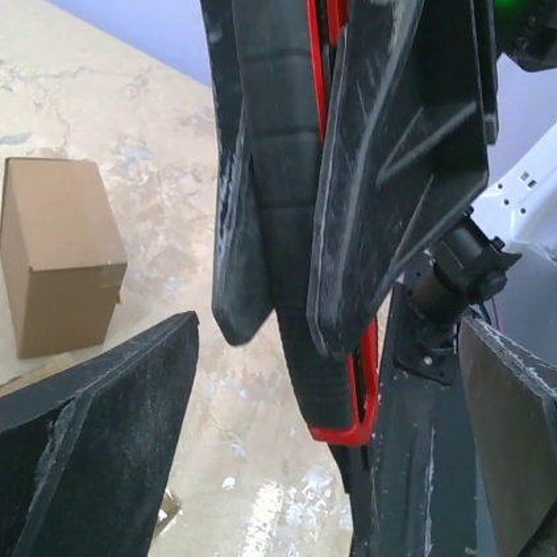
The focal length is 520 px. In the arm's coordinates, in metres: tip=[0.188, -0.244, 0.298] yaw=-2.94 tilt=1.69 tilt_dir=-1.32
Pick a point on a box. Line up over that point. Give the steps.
Box: at (62, 250)
Where the gripper would land: (327, 329)
Gap right in the image ~ -0.126 m
Gap up in the image ~ 0.163 m
Image right, in the arm's axes = (cos(yaw), sin(yaw)) = (cos(-2.94), sin(-2.94)) = (-0.980, -0.200)
Image up, in the arm's axes = (-sin(yaw), cos(yaw)) = (0.200, -0.980)
Move = gap right * image right + gap up * image up = -0.126 * (-0.980, -0.200) + 0.163 * (0.200, -0.980) = (0.156, -0.135) m
Goal = tip + move = (0.188, -0.244) + (0.156, -0.135) = (0.344, -0.379) m
Distance to move = sqrt(0.156**2 + (-0.135)**2) = 0.206 m
Lined up before moving (within 0.02 m)? 0.206 >= 0.02, so no
